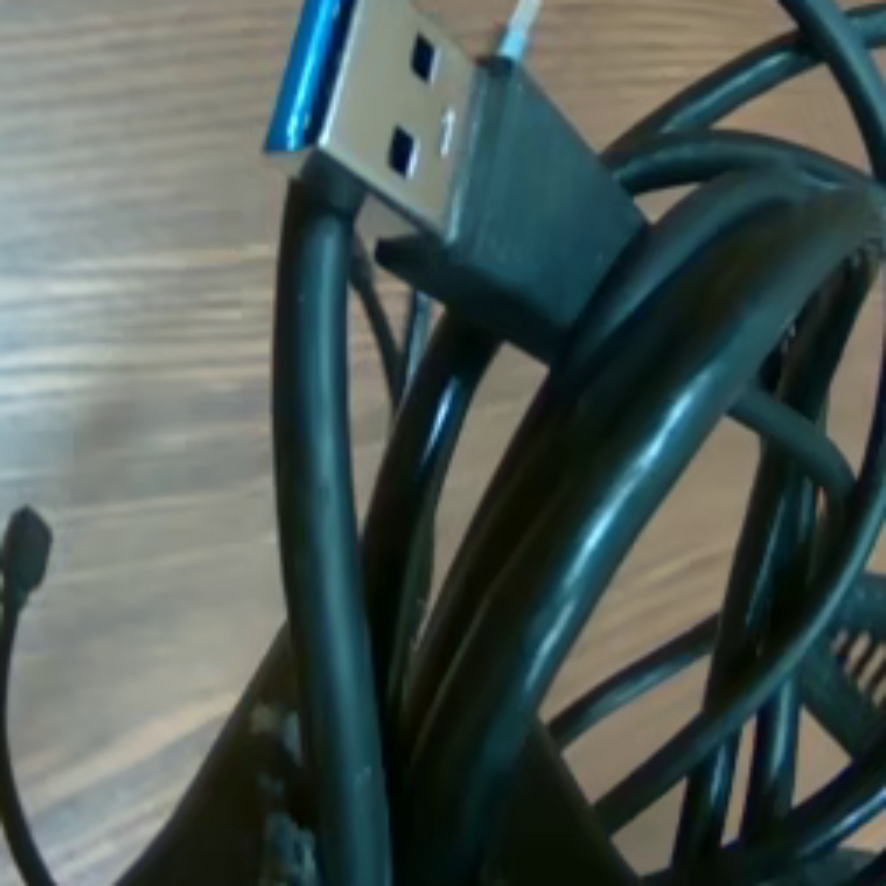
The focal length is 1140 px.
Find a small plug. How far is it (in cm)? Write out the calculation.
Position in the image: (26, 555)
Opposite edges: (8, 605), (38, 515)
Size in pixels = √((38 - 8)² + (605 - 515)²) = 95 px
True size ≈ 3.0 cm
Depth = focal length · true size / size in pixels = 1140 · 3.0 / 95 = 36.0 cm
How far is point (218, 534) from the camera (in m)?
0.42
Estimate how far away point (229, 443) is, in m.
0.43
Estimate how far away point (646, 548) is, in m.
0.52
